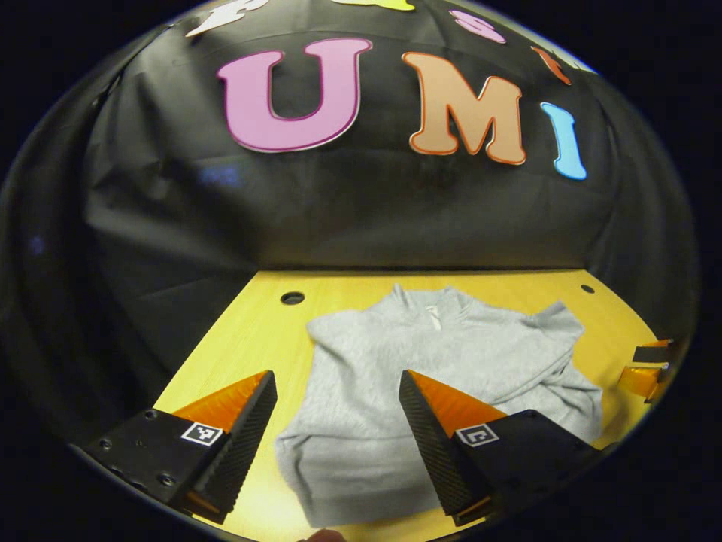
Question: I need to know: is the spot at (209,282) over 27 cm from the camera?
Answer: Yes

Question: how far away is the spot at (213,432) from the camera in this shot
Reply in plain English.
Answer: The spot at (213,432) lies at roughly 5.7 cm from the camera.

Question: Camera distance of the spot at (261,305)? Reply in plain English.
Answer: In this image, the depth of the spot at (261,305) is roughly 45.8 cm.

Question: Say the depth of the spot at (499,162). Reply in plain English.
Answer: The camera's distance to the spot at (499,162) comes out to 42.8 cm.

Question: Checking: how far is the spot at (209,282) from the spot at (400,205)? Reply in plain English.
Answer: A straight line from the spot at (209,282) to the spot at (400,205) would be 49.6 cm long.

Question: what depth is the spot at (529,296) at
Reply in plain English.
Answer: The image puts the spot at (529,296) at a depth of 46.1 cm.

Question: How far away does the spot at (400,205) sit from the point where this was shot? Reply in plain English.
Answer: Looking through the camera, the spot at (400,205) is about 48.8 cm away.

Question: Depth to the spot at (412,299), please. Reply in plain English.
Answer: The estimated depth of the spot at (412,299) from the camera is 43.7 cm.

